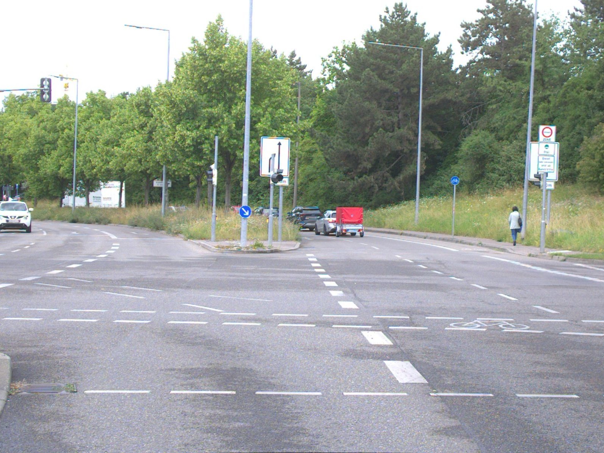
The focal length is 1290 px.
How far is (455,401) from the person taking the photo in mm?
10087

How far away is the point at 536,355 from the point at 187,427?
18.1 feet

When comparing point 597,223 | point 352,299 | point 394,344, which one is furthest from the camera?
point 597,223

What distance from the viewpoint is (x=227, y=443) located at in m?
8.19

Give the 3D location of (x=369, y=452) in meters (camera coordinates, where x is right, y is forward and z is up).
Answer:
(0.42, 8.04, -1.40)

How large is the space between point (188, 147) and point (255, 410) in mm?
52185

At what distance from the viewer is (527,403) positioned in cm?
1008

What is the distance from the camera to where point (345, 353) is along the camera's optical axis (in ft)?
43.5

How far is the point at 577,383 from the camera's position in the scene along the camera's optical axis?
11394 millimetres

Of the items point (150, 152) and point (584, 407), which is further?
point (150, 152)

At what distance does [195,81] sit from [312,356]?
52.6 metres

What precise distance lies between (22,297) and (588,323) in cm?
881

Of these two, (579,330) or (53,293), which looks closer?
(579,330)

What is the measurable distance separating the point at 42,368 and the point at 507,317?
8.41 m

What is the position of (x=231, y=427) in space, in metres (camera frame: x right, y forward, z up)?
(-0.48, 8.81, -1.36)

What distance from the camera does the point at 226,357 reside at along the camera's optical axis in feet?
41.4

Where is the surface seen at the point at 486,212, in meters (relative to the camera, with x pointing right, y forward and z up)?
(10.88, 76.36, 0.84)

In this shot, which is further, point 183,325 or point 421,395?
point 183,325

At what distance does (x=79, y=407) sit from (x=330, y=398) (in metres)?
1.94

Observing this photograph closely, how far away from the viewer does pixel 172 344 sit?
1369 centimetres

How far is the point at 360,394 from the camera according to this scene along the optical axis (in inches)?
409

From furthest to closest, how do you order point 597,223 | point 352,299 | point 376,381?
1. point 597,223
2. point 352,299
3. point 376,381

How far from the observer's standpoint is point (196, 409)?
9.57 meters
